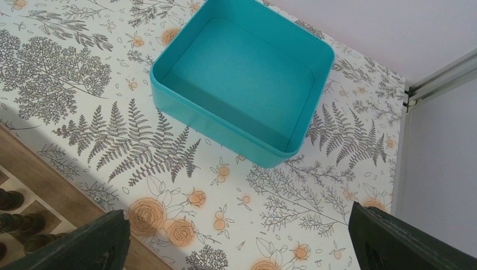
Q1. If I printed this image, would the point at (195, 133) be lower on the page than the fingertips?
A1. no

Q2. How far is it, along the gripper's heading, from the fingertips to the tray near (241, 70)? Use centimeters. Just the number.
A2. 28.3

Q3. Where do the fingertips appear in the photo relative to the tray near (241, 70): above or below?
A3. below

